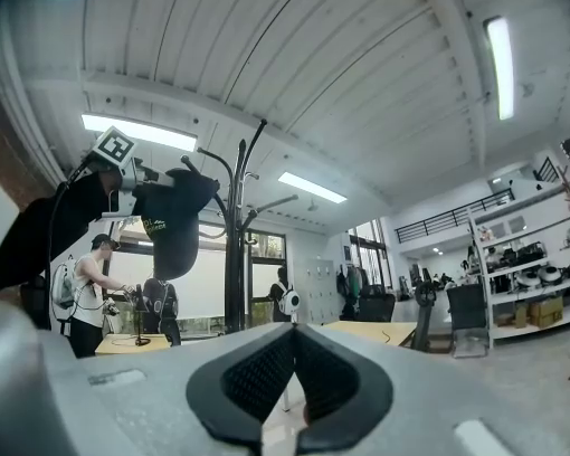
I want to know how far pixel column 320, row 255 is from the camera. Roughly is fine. 4.4m, roughly.
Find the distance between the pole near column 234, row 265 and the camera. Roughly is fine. Roughly 0.5m from the viewpoint.
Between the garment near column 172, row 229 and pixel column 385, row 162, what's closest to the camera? It looks like the garment near column 172, row 229 is nearer.
